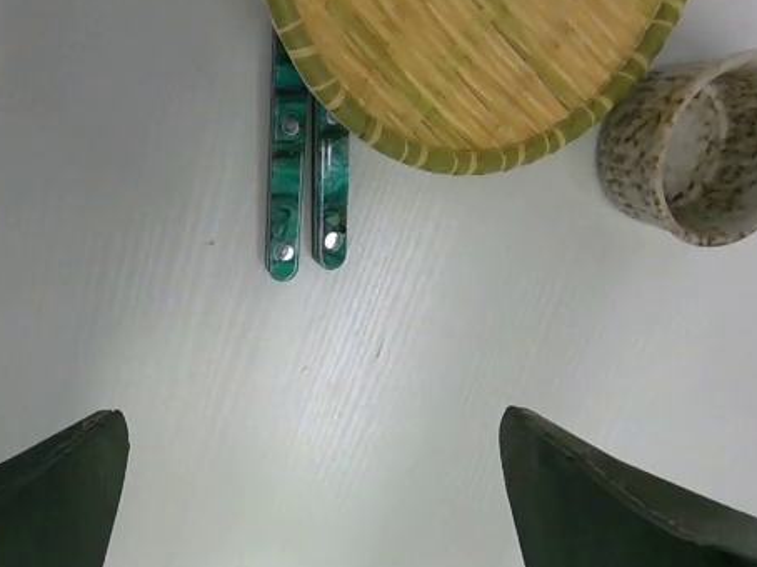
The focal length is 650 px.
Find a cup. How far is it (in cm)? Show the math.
Pixel: (704, 150)
Endpoints: (690, 64), (728, 244)
Span in pixels = √((728 - 690)² + (244 - 64)²) = 184 px
Actual span ≈ 7.3 cm
Distance = focal length · actual span / span in pixels = 650 · 7.3 / 184 = 25.8 cm
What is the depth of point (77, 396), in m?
0.254
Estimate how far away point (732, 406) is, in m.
0.346
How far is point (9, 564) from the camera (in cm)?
9.3
